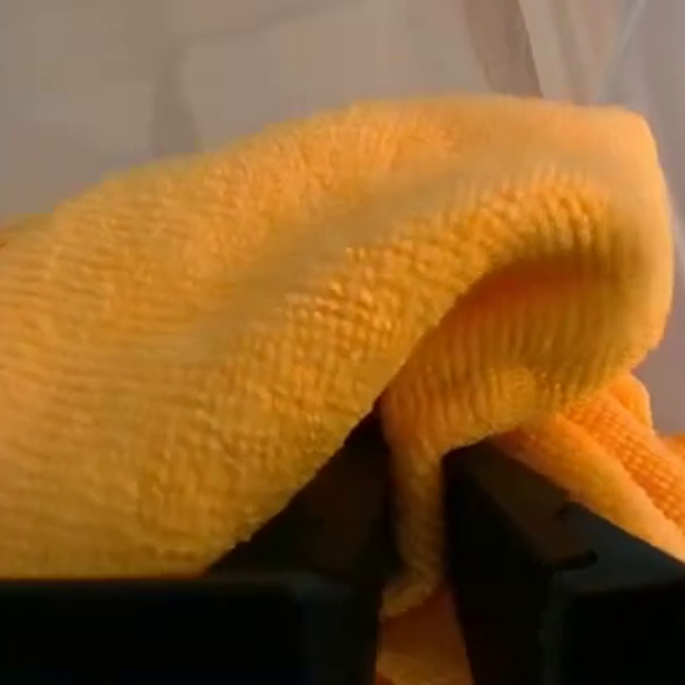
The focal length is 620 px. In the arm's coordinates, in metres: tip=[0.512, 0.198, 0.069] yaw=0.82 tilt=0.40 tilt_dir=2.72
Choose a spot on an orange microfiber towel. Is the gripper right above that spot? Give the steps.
Orange microfiber towel: at (214, 343)
Going straight down, the gripper lands at: (429, 413)
Offset right in the picture ~ -0.022 m
Offset up in the picture ~ 0.018 m
Picture right, in the arm's axes = (cos(yaw), sin(yaw)) = (cos(0.82), sin(0.82)) = (0.682, 0.731)
Picture up, in the arm's axes = (-sin(yaw), cos(yaw)) = (-0.731, 0.682)
Move = offset right * picture right + offset up * picture up = -0.022 * (0.682, 0.731) + 0.018 * (-0.731, 0.682) = (-0.028, -0.004) m
New position = tip + move = (0.512, 0.198) + (-0.028, -0.004) = (0.484, 0.194) m
Distance to move = sqrt((-0.028)**2 + (-0.004)**2) = 0.028 m
Lined up (within 0.02 m)? 0.028 >= 0.02, so no
